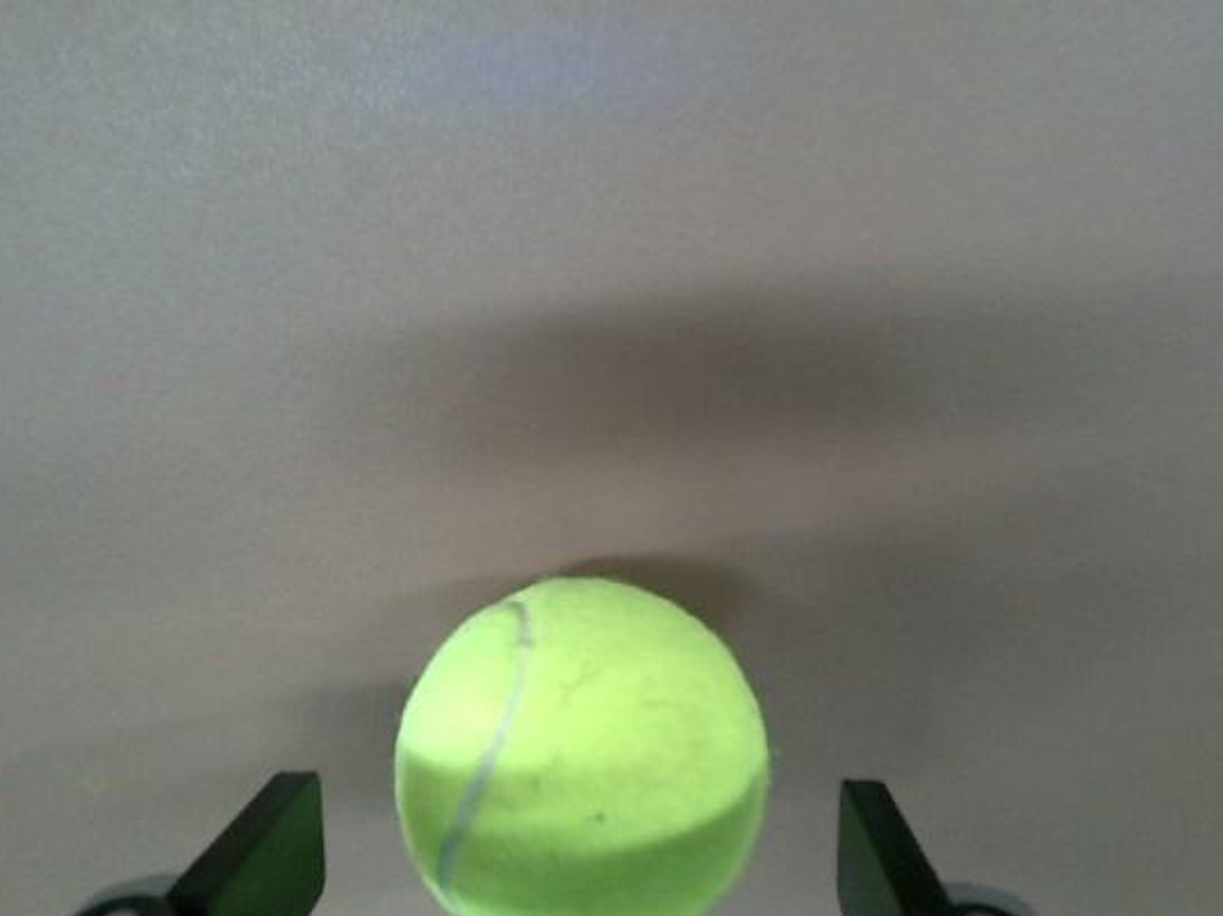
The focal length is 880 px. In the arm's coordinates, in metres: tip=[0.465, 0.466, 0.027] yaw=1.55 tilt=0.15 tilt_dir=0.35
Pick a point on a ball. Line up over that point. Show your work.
Ball: at (581, 769)
Spot straight below the gripper: (587, 798)
Offset right in the picture ~ 0.000 m
Offset up in the picture ~ 0.019 m
Picture right, in the arm's axes = (cos(yaw), sin(yaw)) = (cos(1.55), sin(1.55)) = (0.021, 1.000)
Picture up, in the arm's axes = (-sin(yaw), cos(yaw)) = (-1.000, 0.021)
Move = offset right * picture right + offset up * picture up = 0.000 * (0.021, 1.000) + 0.019 * (-1.000, 0.021) = (-0.019, 0.000) m
Goal = tip + move = (0.465, 0.466) + (-0.019, 0.000) = (0.446, 0.466) m
Distance to move = sqrt((-0.019)**2 + 0.000**2) = 0.019 m
Lined up before moving (within 0.02 m)? 0.019 < 0.02, so yes
